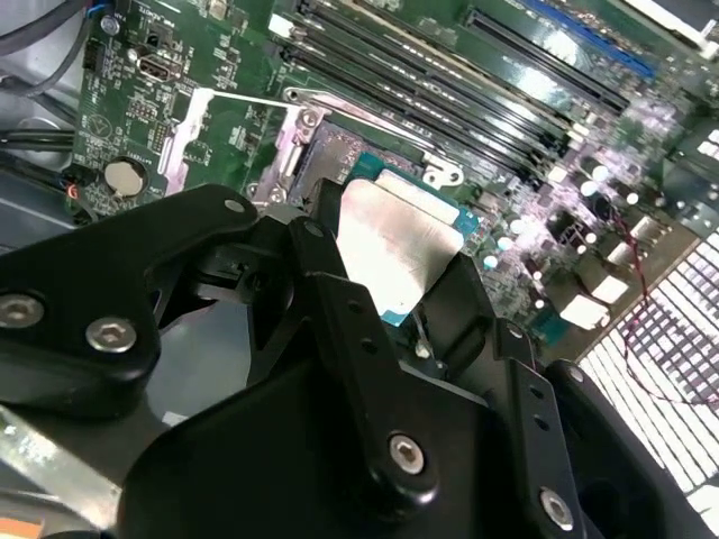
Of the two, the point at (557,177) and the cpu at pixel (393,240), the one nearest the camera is the cpu at pixel (393,240).
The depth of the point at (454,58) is 0.208 m.
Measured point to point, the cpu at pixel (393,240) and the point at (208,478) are 0.102 m apart.
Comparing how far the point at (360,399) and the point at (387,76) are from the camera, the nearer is the point at (360,399).
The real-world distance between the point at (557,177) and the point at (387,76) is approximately 0.098 m.
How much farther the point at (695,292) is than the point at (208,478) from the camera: 0.157 m.
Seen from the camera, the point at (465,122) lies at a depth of 0.224 m.
